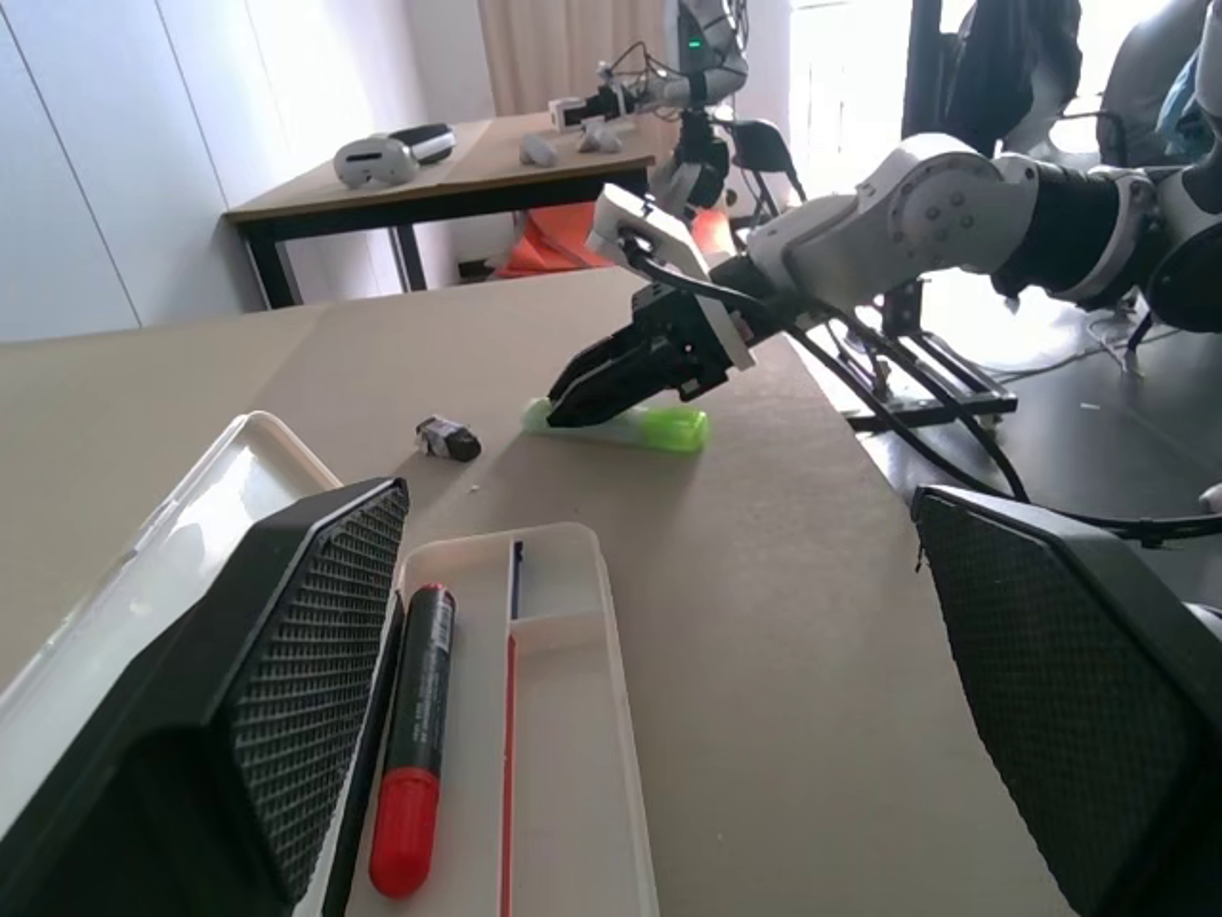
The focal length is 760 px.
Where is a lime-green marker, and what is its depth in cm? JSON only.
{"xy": [652, 428], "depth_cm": 43.6}
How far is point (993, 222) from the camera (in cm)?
35.7
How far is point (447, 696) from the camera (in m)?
0.278
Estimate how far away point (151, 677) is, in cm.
5.9
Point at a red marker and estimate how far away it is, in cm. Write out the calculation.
Position in the image: (409, 793)
Opposite edges: (387, 737), (442, 744)
Apparent span = sqrt((442 - 387)^2 + (744 - 737)^2) = 55 px
Physical span: about 1.8 cm
Depth = focal length * physical span / apparent span = 760 * 1.8 / 55 = 24.9 cm
